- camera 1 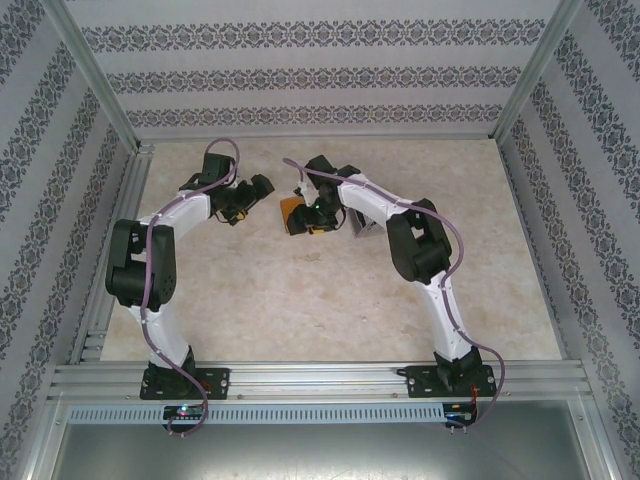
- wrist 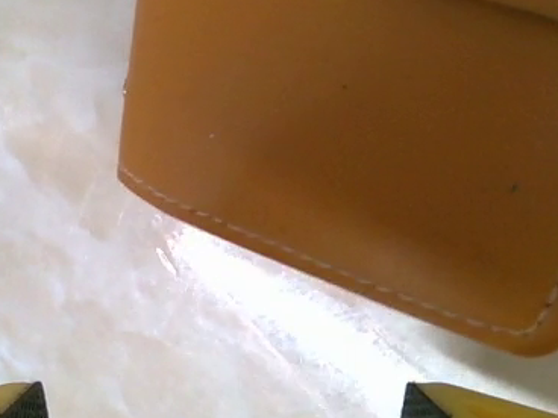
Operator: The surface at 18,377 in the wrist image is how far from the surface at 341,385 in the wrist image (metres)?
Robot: Looks like 0.093 m.
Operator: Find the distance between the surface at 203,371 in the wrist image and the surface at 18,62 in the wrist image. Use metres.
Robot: 0.080 m or so.
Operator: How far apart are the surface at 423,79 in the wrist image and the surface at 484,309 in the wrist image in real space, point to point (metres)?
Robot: Around 0.031 m.
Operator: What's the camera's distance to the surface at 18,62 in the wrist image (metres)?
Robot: About 0.127 m.
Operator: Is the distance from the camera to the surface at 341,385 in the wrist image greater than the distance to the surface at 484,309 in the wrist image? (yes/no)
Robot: Yes
